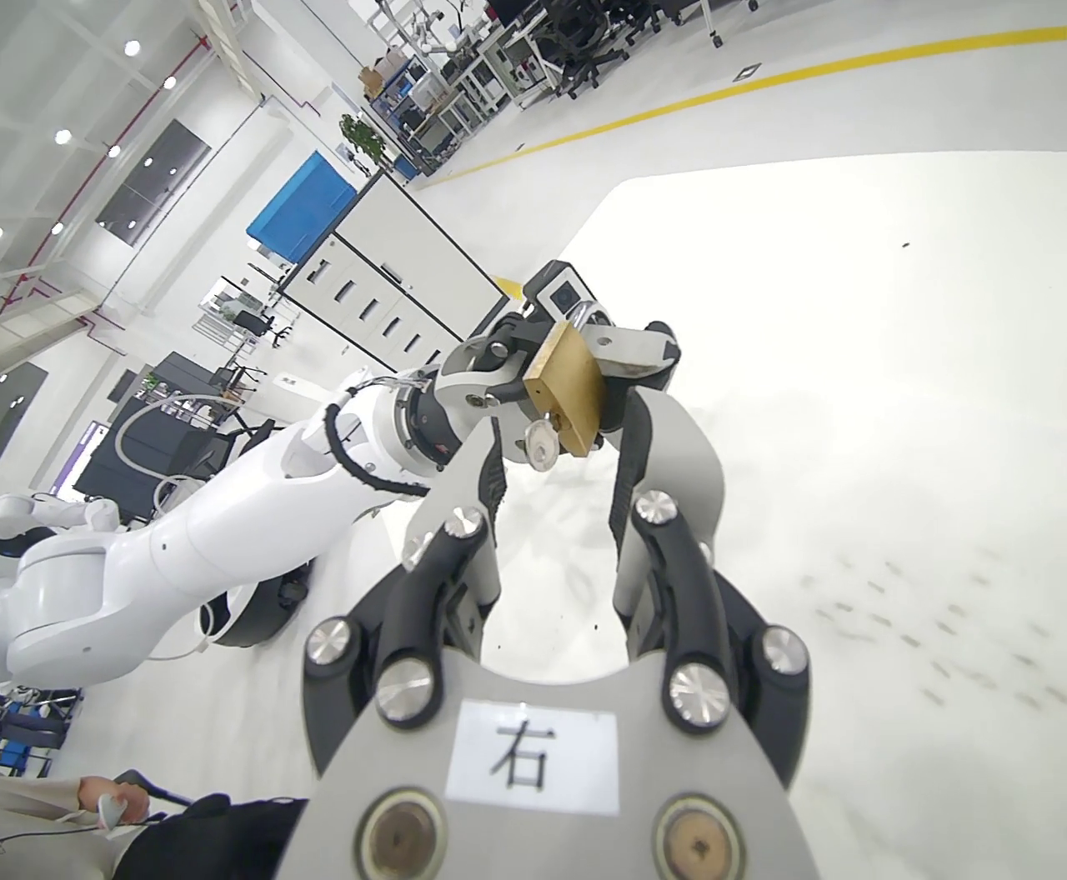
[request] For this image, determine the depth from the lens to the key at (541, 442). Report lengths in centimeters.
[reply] 14.7cm.
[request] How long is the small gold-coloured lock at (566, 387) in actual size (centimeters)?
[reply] 4.4cm.
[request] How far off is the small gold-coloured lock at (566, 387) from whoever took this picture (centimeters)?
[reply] 15.3cm.
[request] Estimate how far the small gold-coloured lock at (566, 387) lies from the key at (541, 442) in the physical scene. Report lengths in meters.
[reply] 0.024m.
